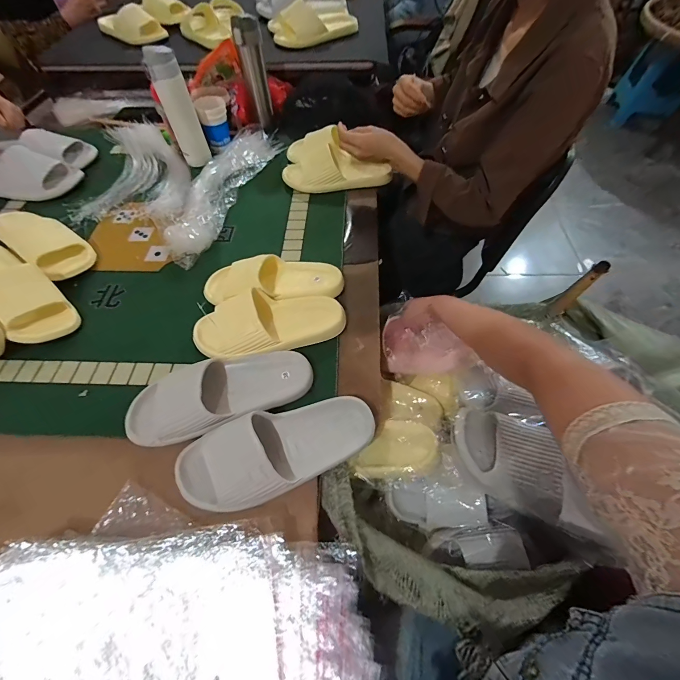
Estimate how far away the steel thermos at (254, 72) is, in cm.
85.1
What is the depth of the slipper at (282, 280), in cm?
58.6
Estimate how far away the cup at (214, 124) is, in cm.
82.6
